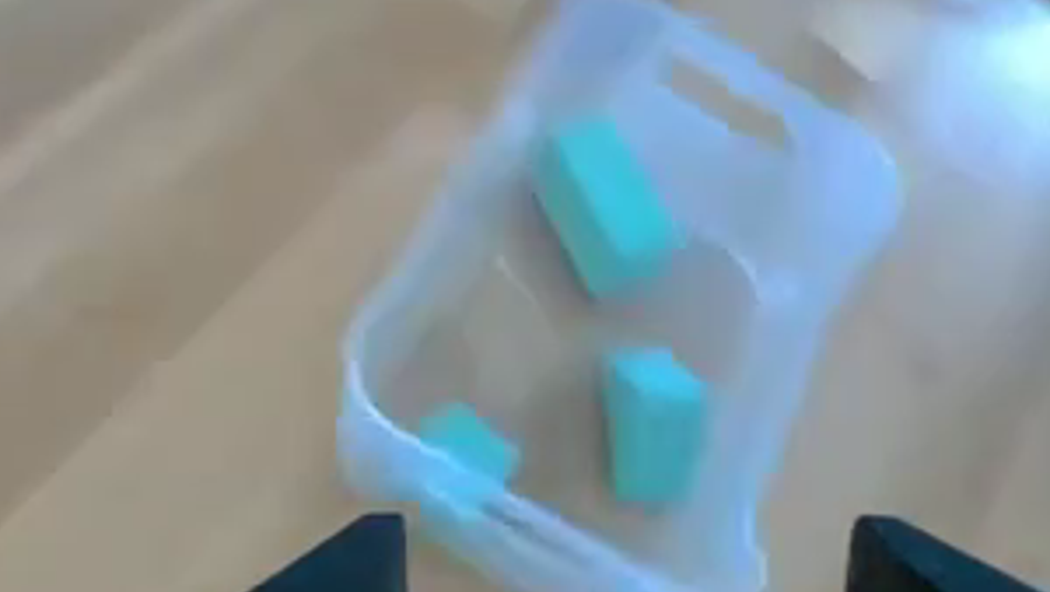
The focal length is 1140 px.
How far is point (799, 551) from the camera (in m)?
0.435
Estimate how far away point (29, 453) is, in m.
0.356
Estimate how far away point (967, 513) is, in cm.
46.9
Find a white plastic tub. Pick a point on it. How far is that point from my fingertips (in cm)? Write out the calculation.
Where the fingertips would meet: pixel (619, 587), depth ≈ 11.0 cm
White plastic tub: pixel (484, 334), depth ≈ 42.8 cm
Forward = object depth - fingertip depth = 42.8 - 11.0 = 31.8 cm
Right of the fingertips ≈ -2.1 cm
Down from the fingertips ≈ -3.9 cm
Straight-line distance = √(forward² + right² + down²) = √(31.8² + (-2.1)² + (-3.9)²) = 32.1 cm
